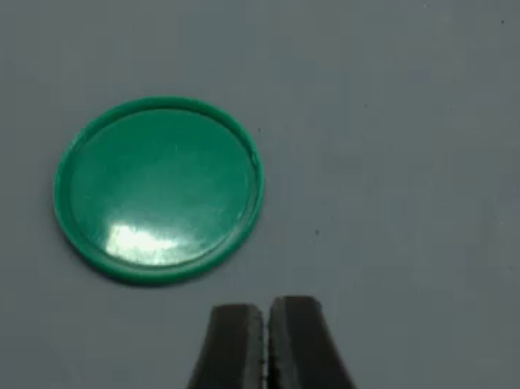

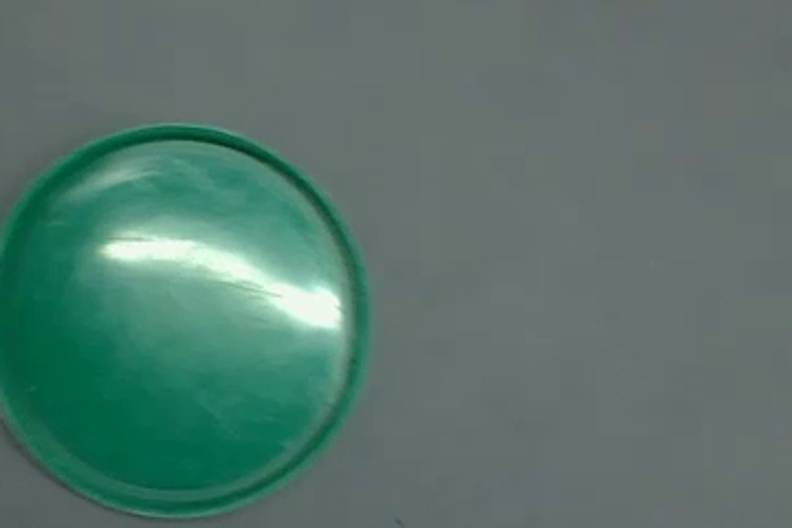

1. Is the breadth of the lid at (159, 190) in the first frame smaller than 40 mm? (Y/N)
N
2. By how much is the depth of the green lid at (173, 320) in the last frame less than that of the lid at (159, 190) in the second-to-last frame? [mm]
57
